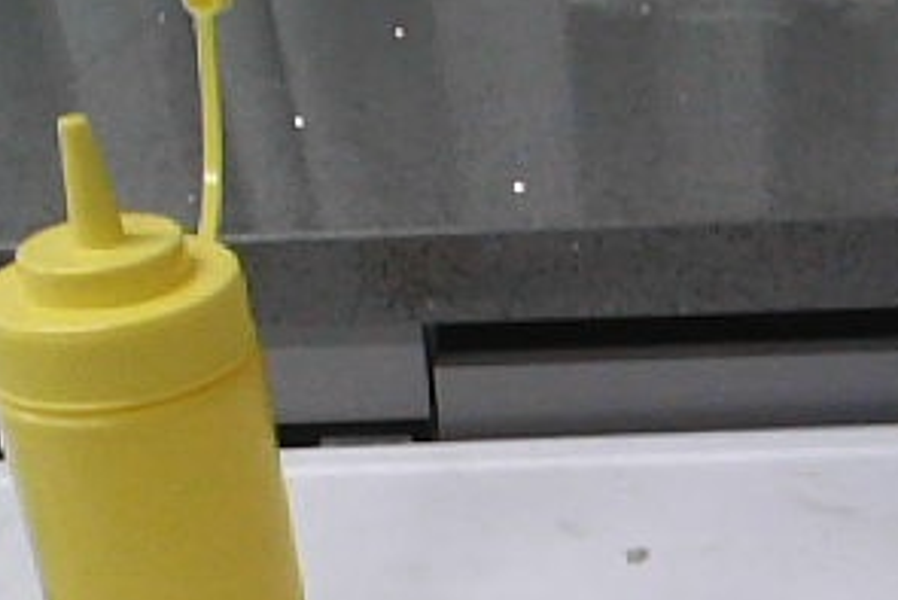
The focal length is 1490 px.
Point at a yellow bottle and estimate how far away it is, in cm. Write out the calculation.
Pixel: (114, 330)
Opposite edges: (6, 454), (272, 419)
Apparent span = √((272 - 6)² + (454 - 419)²) = 268 px
Real span ≈ 5.9 cm
Distance from the camera = focal length × real span / apparent span = 1490 × 5.9 / 268 = 32.8 cm
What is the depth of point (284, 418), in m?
0.610
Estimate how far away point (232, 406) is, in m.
0.339
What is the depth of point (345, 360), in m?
0.595
